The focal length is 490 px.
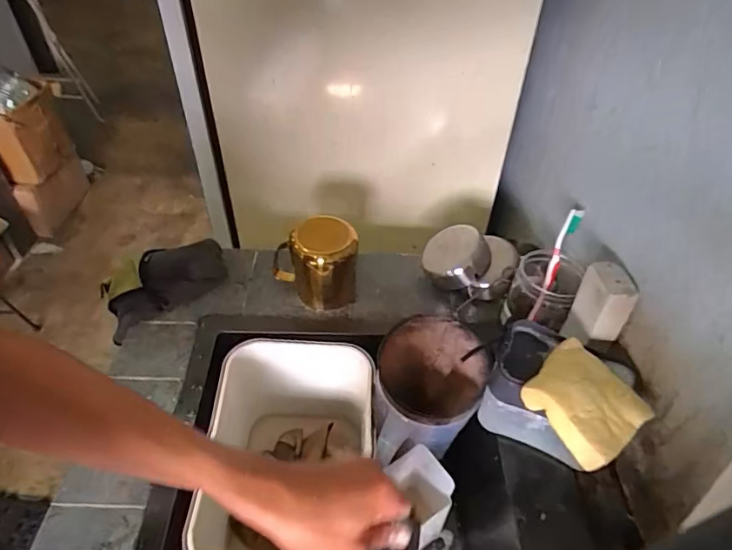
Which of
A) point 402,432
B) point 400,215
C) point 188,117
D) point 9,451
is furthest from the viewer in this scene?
point 9,451

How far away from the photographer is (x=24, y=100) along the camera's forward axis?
210.8cm

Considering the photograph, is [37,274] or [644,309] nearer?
[644,309]

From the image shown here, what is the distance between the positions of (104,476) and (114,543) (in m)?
0.072

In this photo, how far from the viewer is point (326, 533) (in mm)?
348

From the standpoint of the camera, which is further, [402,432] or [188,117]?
[188,117]

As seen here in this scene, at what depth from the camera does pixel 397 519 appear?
391 millimetres

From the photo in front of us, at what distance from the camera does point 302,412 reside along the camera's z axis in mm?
796

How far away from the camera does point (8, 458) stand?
1.519 meters

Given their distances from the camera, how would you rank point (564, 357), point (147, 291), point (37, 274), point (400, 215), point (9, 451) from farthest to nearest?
point (37, 274), point (9, 451), point (400, 215), point (147, 291), point (564, 357)

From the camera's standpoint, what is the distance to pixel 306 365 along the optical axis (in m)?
0.674

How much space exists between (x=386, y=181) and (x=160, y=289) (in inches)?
16.76

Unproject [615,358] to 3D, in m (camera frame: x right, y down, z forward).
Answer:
(0.273, 0.091, 0.534)

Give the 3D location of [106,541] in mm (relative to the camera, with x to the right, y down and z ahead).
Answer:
(-256, 262, 481)

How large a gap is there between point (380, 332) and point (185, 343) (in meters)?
0.260

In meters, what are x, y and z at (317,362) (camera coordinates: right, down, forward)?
(-0.066, 0.120, 0.672)

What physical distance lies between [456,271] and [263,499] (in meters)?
0.425

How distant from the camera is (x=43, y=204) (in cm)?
222.9

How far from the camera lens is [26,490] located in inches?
57.87

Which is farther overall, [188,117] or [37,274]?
[37,274]

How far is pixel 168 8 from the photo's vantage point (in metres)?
0.683

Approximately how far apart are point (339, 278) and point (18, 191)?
2.126 metres

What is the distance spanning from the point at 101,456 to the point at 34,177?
2.217 metres
